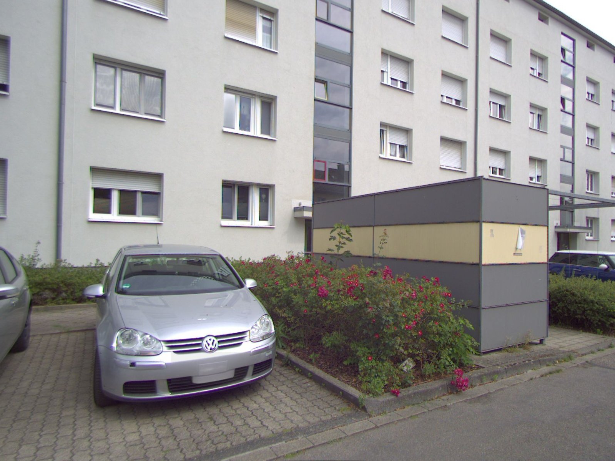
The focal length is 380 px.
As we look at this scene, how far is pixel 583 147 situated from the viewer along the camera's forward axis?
22508 millimetres

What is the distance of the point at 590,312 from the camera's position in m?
6.36

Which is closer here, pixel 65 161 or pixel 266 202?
pixel 65 161

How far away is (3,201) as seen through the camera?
9216 mm

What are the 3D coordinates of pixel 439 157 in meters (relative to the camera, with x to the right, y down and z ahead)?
(5.92, -3.16, 16.66)

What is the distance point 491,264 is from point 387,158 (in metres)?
10.4

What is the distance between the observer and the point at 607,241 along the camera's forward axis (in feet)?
78.7

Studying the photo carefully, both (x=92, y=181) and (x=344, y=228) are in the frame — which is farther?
(x=92, y=181)

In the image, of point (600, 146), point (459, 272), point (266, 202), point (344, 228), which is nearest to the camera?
point (459, 272)

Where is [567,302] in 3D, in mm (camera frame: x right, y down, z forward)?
(4773, 1262, 6657)

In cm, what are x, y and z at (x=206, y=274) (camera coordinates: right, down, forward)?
(-132, 55, 505)

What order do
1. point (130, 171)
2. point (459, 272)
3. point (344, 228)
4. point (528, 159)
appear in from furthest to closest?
point (528, 159)
point (130, 171)
point (344, 228)
point (459, 272)

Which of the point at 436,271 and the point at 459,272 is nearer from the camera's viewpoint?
the point at 459,272

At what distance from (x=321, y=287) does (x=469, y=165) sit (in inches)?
580

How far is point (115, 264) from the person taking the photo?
4.44 meters

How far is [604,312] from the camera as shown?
20.9 feet

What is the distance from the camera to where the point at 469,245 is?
16.1ft

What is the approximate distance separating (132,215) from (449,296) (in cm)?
887

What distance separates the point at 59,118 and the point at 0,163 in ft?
5.40

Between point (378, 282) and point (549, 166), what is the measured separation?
68.7 ft

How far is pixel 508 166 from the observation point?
18.8 meters

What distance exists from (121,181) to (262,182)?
4075mm

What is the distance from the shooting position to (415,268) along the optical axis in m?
5.81
